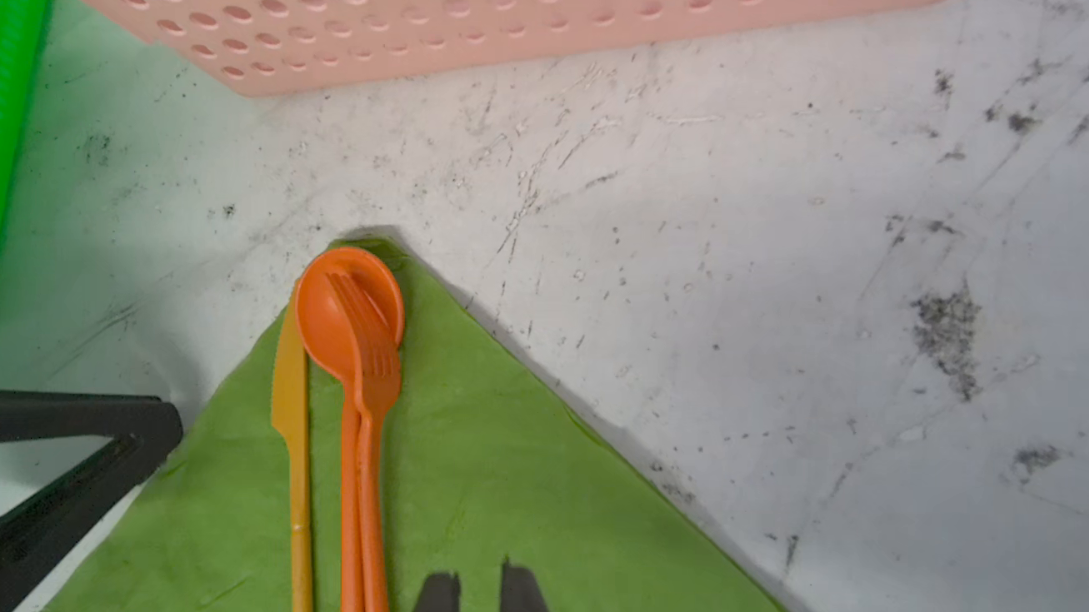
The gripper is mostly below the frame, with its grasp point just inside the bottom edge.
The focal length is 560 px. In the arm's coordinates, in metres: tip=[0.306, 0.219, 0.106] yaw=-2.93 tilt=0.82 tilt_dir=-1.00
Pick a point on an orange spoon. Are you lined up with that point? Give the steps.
Orange spoon: at (323, 323)
Spot straight below the gripper: (566, 534)
Offset right in the picture ≈ -0.079 m
Offset up in the picture ≈ 0.064 m
Picture right, in the arm's axes = (cos(yaw), sin(yaw)) = (cos(-2.93), sin(-2.93)) = (-0.978, -0.210)
Picture up, in the arm's axes = (-sin(yaw), cos(yaw)) = (0.210, -0.978)
Move = offset right · picture right + offset up · picture up = -0.079 · (-0.978, -0.210) + 0.064 · (0.210, -0.978) = (0.091, -0.046) m
Target = tip + move = (0.306, 0.219) + (0.091, -0.046) = (0.397, 0.173) m
Distance to move = √(0.091² + (-0.046)²) = 0.102 m
Lined up (within 0.02 m)? 0.102 ≥ 0.02, so no
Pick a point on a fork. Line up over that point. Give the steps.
Fork: at (378, 375)
Spot straight below the gripper: (566, 534)
Offset right in the picture ≈ -0.059 m
Offset up in the picture ≈ 0.046 m
Picture right, in the arm's axes = (cos(yaw), sin(yaw)) = (cos(-2.93), sin(-2.93)) = (-0.978, -0.210)
Picture up, in the arm's axes = (-sin(yaw), cos(yaw)) = (0.210, -0.978)
Move = offset right · picture right + offset up · picture up = -0.059 · (-0.978, -0.210) + 0.046 · (0.210, -0.978) = (0.067, -0.033) m
Target = tip + move = (0.306, 0.219) + (0.067, -0.033) = (0.373, 0.186) m
Distance to move = √(0.067² + (-0.033)²) = 0.075 m
Lined up to begin with (within 0.02 m)? 0.075 ≥ 0.02, so no
